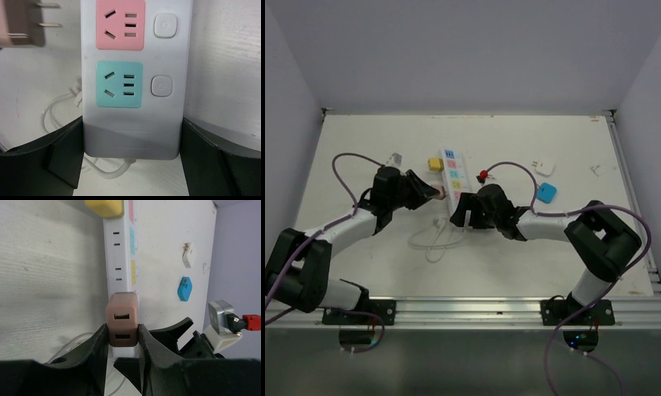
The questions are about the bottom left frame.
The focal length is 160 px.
In this image, the depth of the plug @ (x=122, y=322) is roughly 128mm.
Depth comparison of pixel (x=100, y=358) and pixel (x=18, y=228): the farther is pixel (x=18, y=228).
Pixel (x=199, y=290) sits 607mm from the camera.
Looking through the camera, pixel (x=124, y=351) is about 216mm away.
Along the camera's viewing axis, pixel (x=81, y=345) is 94mm out.
